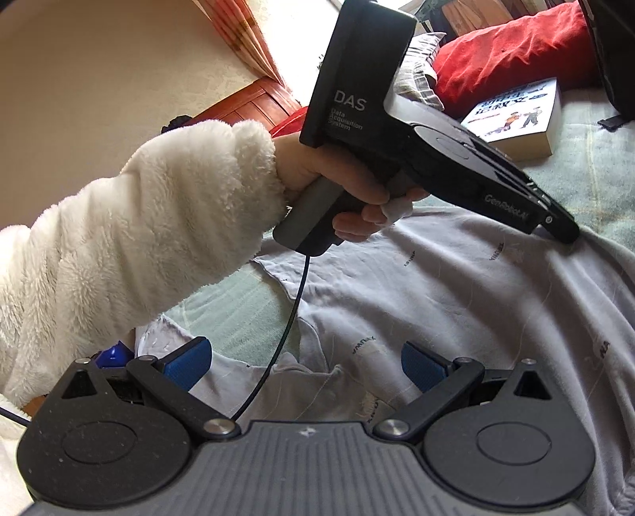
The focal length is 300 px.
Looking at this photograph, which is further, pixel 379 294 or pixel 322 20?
pixel 322 20

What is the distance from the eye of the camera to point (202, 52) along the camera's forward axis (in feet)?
4.390

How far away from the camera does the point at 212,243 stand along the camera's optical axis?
0.202 m

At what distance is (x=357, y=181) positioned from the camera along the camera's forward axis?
15.8 centimetres

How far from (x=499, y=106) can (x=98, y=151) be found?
1679 millimetres

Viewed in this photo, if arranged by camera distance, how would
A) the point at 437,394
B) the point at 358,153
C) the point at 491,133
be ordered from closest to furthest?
1. the point at 437,394
2. the point at 358,153
3. the point at 491,133

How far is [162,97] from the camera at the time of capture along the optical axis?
1.284 meters

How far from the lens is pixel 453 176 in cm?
10.8

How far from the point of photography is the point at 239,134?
7.62 inches

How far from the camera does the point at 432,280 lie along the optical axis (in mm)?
211

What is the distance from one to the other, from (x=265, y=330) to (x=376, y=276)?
0.133 meters

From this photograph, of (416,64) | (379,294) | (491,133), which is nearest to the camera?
(379,294)

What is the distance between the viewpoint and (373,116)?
4.64 inches

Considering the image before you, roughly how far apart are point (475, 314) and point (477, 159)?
9.6 cm

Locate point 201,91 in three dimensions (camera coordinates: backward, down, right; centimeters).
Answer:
(-137.9, -104.3, -61.4)

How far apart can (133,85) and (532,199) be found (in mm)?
1852

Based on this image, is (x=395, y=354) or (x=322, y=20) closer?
(x=395, y=354)

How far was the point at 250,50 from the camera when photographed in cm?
139.2

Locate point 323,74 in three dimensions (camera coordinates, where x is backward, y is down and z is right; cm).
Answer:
(-10.9, -8.8, 0.7)

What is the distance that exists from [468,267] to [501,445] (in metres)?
0.176

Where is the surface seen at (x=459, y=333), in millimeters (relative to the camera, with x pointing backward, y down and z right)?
(-160, 37, 92)

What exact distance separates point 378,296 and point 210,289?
43.6 centimetres

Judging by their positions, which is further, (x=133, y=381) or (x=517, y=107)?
(x=517, y=107)
